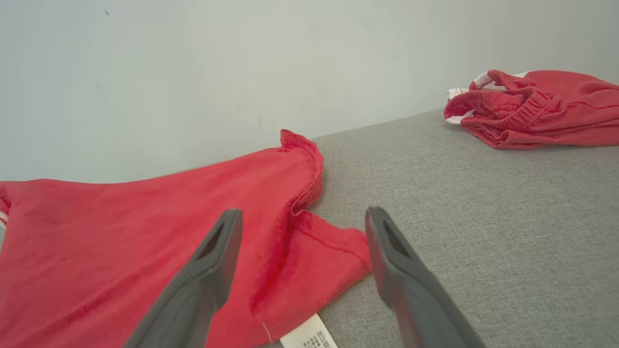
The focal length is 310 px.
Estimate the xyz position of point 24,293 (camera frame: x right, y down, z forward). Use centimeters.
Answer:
(-22.5, 9.3, 23.0)

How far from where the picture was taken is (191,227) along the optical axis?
29.1 centimetres

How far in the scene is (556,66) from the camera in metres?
0.552

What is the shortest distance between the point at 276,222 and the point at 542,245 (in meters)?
0.181

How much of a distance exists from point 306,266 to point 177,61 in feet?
1.647

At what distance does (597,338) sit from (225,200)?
0.952 feet

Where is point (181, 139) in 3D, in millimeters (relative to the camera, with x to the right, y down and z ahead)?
(-253, -68, 627)

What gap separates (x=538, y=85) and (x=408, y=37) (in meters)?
0.259

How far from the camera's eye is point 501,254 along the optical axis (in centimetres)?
18.8

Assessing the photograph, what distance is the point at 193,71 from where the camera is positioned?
1.890 ft

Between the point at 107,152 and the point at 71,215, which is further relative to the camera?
the point at 107,152

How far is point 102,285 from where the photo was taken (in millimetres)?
227

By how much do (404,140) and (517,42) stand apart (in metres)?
0.360

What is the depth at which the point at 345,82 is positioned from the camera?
0.579 metres

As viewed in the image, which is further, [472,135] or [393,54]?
[393,54]

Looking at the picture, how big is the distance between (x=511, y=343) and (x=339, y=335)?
8.8 cm

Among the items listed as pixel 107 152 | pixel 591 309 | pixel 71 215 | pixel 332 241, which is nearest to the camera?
pixel 591 309

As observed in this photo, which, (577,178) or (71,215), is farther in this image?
(71,215)

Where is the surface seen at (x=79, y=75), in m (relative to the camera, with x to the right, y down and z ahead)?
(-0.416, -0.178, 0.580)

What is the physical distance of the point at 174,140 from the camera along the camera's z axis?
2.062 ft

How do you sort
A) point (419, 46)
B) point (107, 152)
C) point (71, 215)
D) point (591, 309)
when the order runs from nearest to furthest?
1. point (591, 309)
2. point (71, 215)
3. point (419, 46)
4. point (107, 152)

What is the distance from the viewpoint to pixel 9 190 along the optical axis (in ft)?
1.148

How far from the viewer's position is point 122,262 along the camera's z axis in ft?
0.822
